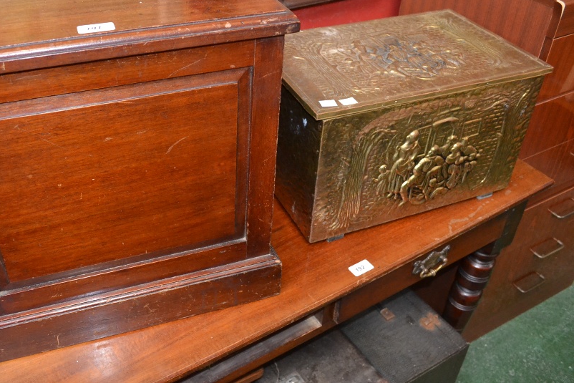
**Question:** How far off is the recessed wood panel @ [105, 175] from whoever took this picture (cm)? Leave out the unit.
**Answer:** 109.2

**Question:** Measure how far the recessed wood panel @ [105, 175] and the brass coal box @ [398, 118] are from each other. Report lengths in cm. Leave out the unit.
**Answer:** 46.4

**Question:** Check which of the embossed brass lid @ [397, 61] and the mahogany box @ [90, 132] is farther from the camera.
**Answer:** embossed brass lid

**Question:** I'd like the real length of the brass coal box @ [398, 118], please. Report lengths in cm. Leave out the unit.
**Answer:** 45.6

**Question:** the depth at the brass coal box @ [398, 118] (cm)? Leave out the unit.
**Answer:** 127.3

